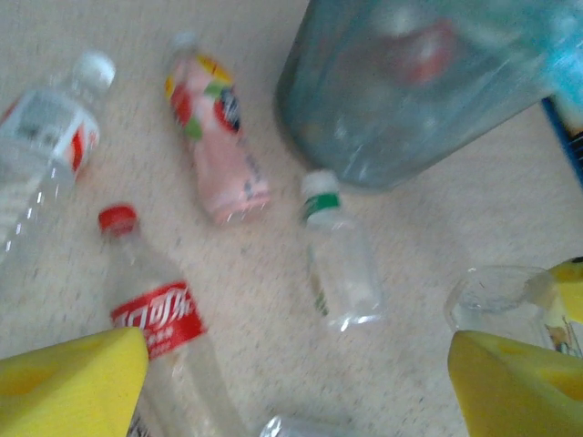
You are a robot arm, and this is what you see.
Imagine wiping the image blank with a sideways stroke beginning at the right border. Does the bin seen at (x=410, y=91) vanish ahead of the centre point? yes
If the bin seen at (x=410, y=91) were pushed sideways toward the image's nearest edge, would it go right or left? right
